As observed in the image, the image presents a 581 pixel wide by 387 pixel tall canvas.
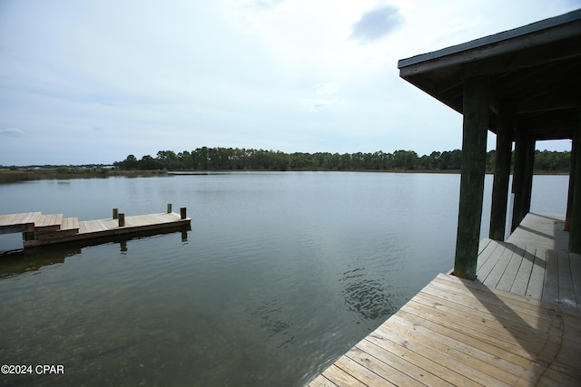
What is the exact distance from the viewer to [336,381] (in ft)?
6.85

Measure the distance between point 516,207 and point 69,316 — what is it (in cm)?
1169

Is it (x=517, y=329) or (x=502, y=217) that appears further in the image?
(x=502, y=217)

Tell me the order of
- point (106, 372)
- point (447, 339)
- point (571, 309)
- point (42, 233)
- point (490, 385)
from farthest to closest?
point (42, 233) → point (106, 372) → point (571, 309) → point (447, 339) → point (490, 385)

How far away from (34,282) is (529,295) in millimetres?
9678

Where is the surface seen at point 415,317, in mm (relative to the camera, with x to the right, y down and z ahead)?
(1344, 1339, 2951)

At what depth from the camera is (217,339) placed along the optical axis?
428 cm

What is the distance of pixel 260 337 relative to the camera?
4324 mm

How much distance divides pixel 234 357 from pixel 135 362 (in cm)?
134

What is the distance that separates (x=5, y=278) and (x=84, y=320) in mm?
4014

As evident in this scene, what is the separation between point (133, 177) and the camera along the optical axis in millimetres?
54781

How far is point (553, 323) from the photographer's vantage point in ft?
9.08

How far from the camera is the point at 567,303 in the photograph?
126 inches

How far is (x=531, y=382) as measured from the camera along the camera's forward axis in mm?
2012

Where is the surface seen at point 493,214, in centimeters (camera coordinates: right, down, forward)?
(441, 45, 596)

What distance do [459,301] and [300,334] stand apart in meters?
2.38

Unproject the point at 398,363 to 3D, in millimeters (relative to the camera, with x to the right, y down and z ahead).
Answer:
(886, 1406, 2258)

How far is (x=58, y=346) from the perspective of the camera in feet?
13.4

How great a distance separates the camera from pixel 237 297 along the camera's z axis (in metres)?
5.66

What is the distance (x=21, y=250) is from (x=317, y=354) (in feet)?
35.0

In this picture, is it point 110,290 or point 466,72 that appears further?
point 110,290

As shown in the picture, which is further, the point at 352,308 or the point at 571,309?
the point at 352,308

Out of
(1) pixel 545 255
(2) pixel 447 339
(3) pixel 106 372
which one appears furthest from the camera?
(1) pixel 545 255
